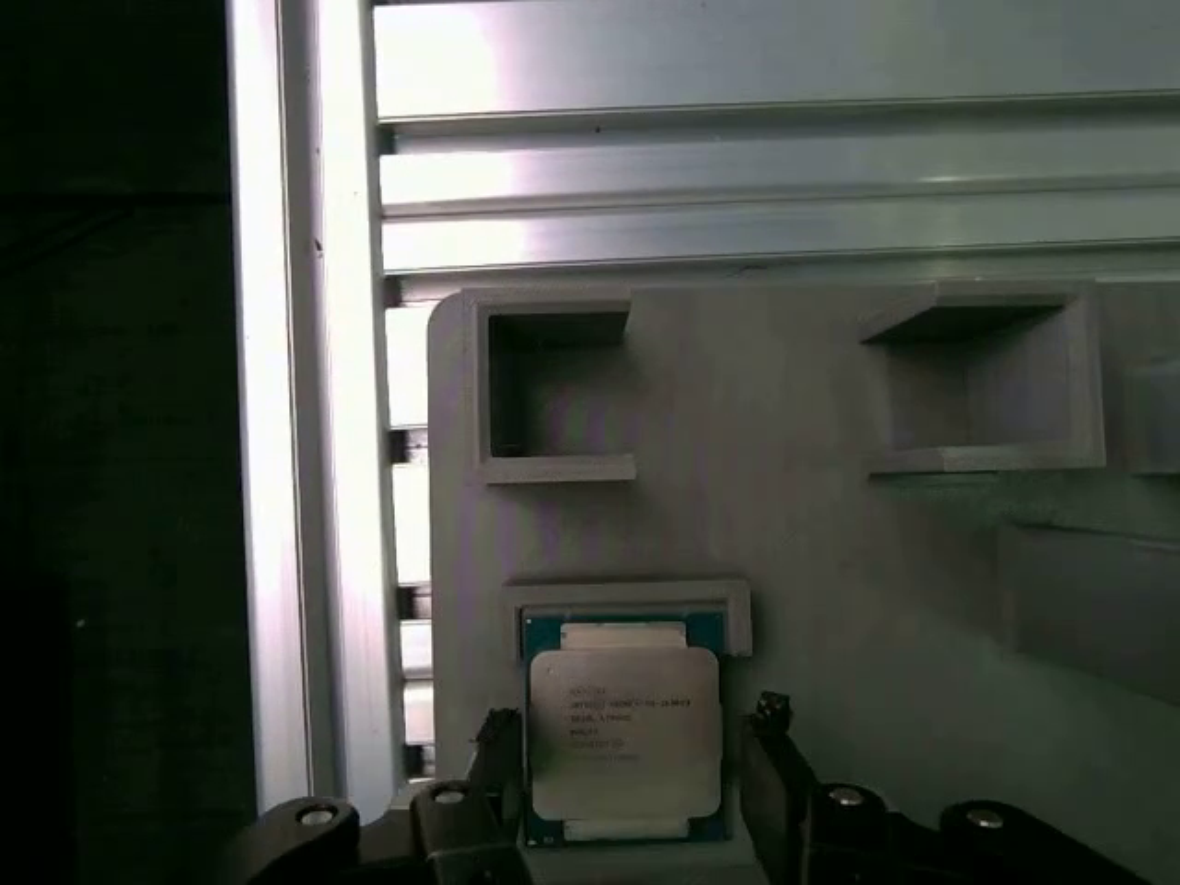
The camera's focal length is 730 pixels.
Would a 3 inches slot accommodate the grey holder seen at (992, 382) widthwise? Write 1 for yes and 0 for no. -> 1
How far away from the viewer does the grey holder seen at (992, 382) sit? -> About 6.8 inches
